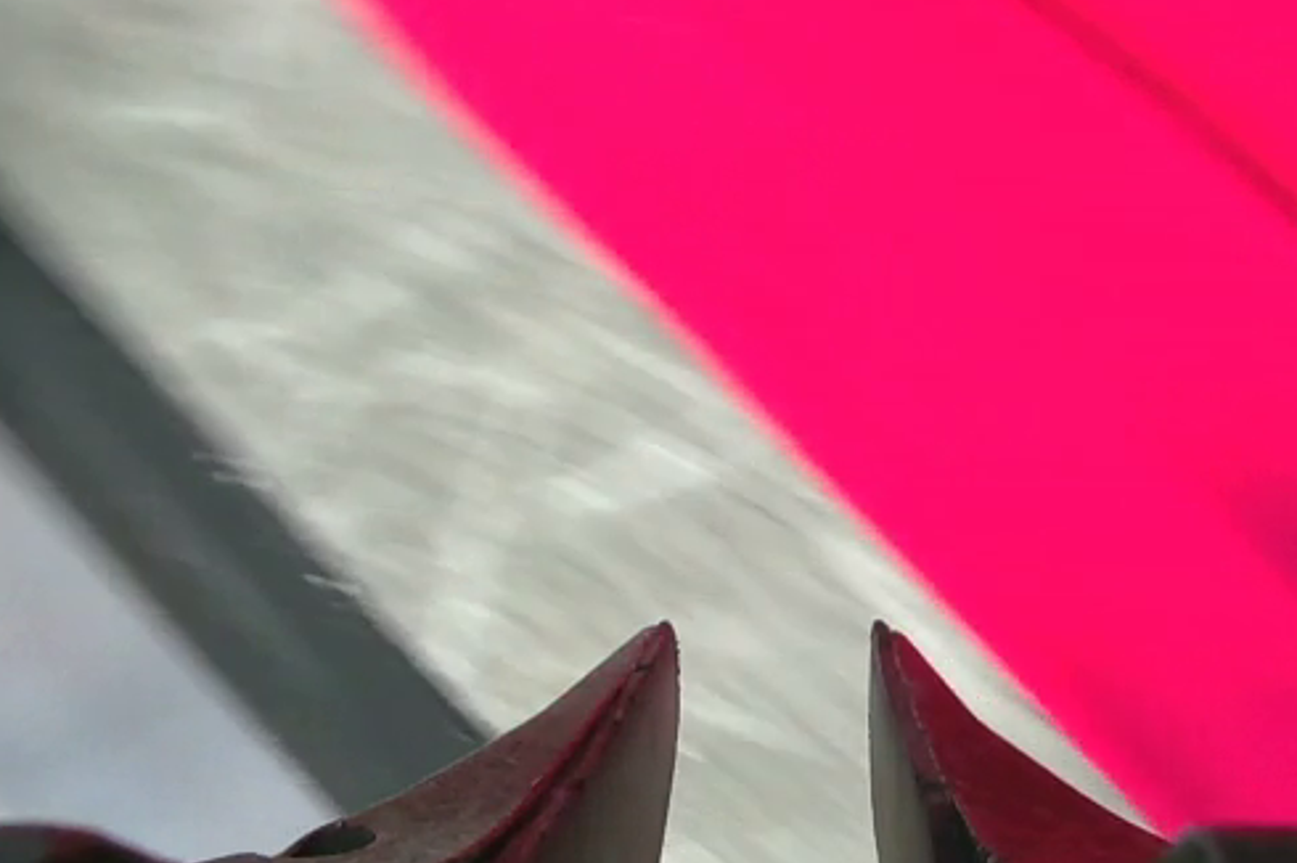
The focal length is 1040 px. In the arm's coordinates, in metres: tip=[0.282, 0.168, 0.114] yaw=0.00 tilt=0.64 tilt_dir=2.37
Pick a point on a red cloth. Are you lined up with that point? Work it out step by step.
Red cloth: at (1165, 244)
Going straight down, the gripper lands at: (1007, 429)
Gap right in the image ≈ 0.029 m
Gap up in the image ≈ 0.042 m
Image right, in the arm's axes = (cos(yaw), sin(yaw)) = (cos(0.00), sin(0.00)) = (1.000, 0.000)
Image up, in the arm's axes = (-sin(yaw), cos(yaw)) = (0.000, 1.000)
Move = gap right × image right + gap up × image up = 0.029 × (1.000, 0.000) + 0.042 × (0.000, 1.000) = (0.029, 0.042) m
Target = tip + move = (0.282, 0.168) + (0.029, 0.042) = (0.311, 0.210) m
Length of the move = √(0.029² + 0.042²) = 0.051 m
Lined up (within 0.02 m)? 0.051 ≥ 0.02, so no
